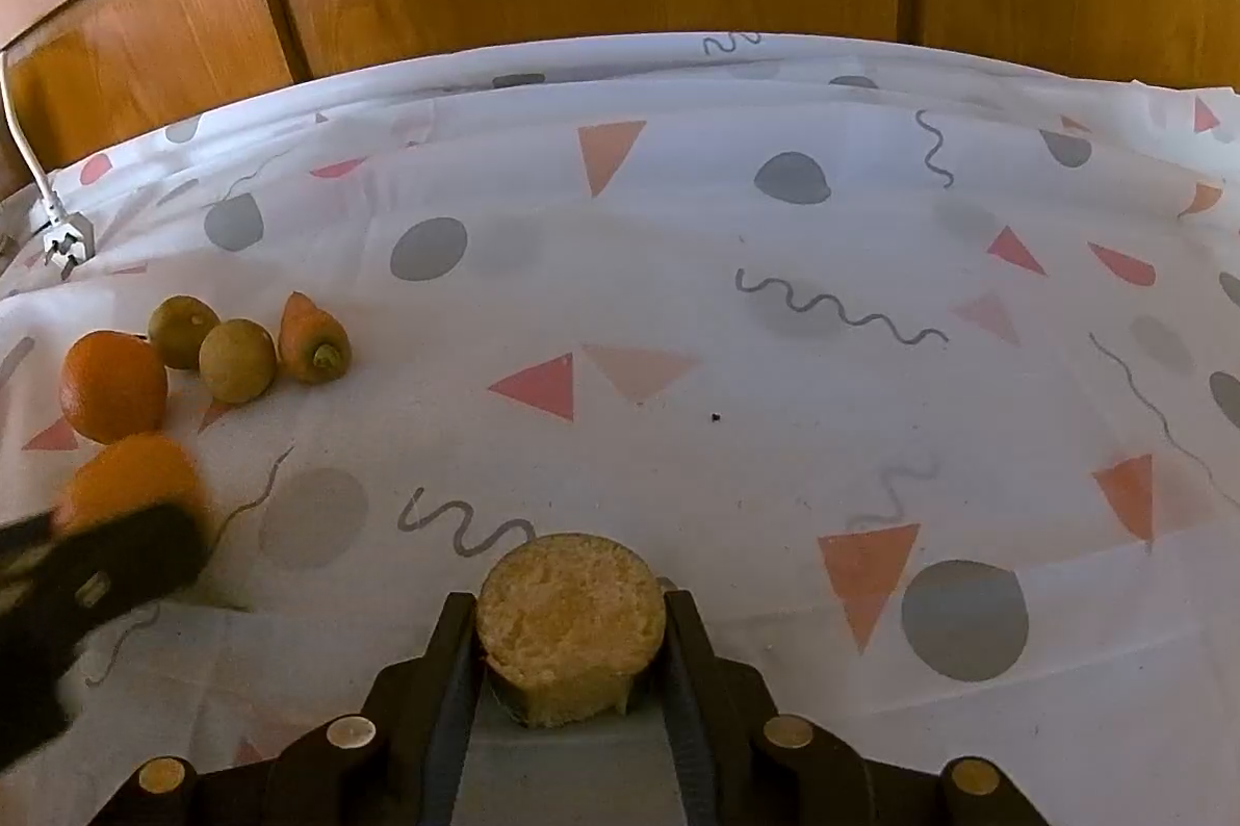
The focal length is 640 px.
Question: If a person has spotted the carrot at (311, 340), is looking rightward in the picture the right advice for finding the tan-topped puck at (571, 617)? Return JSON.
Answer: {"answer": "yes"}

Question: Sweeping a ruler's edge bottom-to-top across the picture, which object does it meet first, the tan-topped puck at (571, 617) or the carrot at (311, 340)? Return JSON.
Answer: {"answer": "the tan-topped puck"}

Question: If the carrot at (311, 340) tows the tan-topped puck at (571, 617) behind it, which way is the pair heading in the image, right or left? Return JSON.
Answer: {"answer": "left"}

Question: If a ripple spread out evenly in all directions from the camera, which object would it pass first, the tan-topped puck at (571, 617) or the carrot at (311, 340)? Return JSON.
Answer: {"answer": "the tan-topped puck"}

